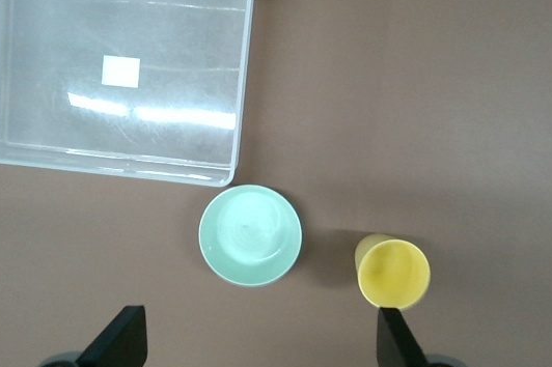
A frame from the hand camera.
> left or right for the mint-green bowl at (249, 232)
left
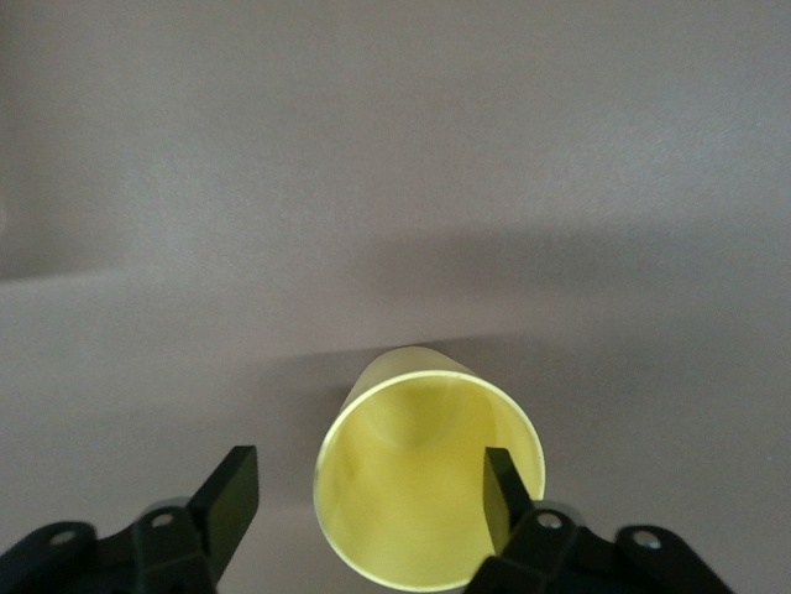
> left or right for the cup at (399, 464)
right
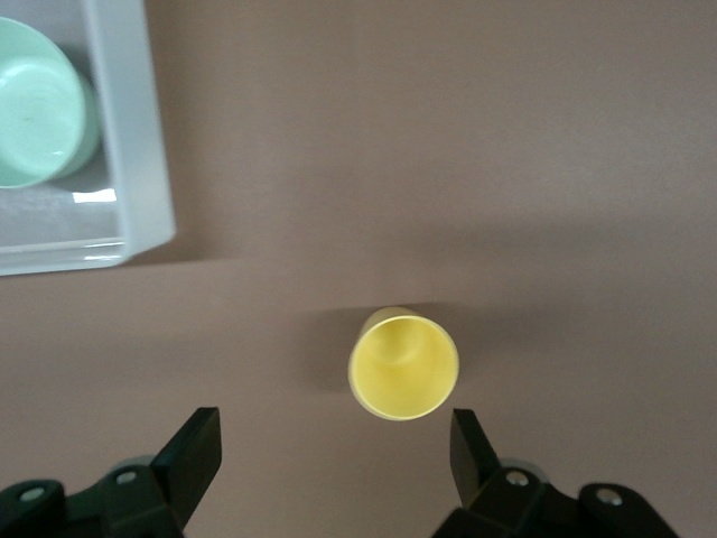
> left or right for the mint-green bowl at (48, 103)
left
